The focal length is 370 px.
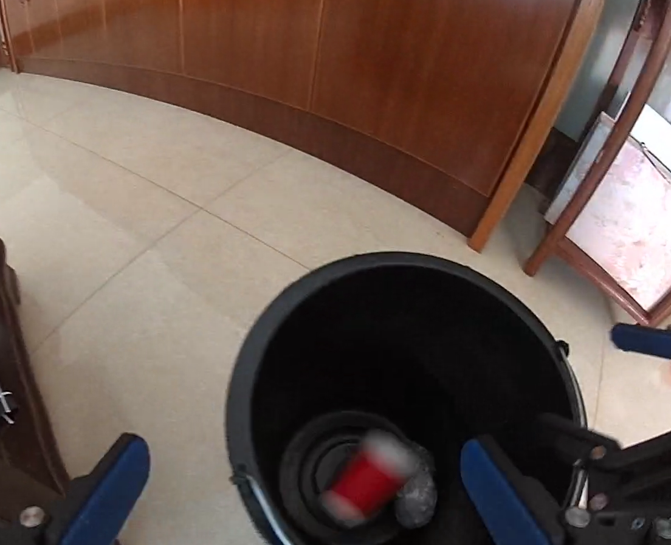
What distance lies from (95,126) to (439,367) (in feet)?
3.348

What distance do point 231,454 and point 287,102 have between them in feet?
2.349

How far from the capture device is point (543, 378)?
25.0cm

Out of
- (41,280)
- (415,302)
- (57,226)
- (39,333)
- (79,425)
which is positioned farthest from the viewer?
(57,226)

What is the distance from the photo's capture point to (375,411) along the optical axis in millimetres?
422

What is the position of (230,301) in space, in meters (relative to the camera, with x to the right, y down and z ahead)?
(-0.149, 0.040, 0.512)

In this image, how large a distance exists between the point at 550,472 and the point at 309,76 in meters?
0.714

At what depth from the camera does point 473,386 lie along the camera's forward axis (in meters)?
0.325

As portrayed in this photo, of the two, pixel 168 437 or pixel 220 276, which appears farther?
pixel 220 276

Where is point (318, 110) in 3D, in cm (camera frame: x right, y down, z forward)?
(-2.8, -32.6, 69.7)

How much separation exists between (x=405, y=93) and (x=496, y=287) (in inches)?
17.38

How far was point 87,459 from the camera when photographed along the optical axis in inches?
12.87

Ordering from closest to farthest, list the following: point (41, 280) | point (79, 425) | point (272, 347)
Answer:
point (272, 347)
point (79, 425)
point (41, 280)

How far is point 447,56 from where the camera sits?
0.498 m

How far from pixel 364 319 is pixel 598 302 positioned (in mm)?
681

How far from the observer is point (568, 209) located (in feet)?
1.816

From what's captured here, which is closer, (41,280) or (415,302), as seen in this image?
(415,302)

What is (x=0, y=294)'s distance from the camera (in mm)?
347

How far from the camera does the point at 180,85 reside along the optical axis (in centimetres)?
83.7

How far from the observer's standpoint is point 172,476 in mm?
342

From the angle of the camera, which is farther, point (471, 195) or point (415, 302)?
point (471, 195)

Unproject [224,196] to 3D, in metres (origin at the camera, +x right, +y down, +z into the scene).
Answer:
(-0.202, -0.146, 0.662)

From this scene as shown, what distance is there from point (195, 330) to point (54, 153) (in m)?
0.705
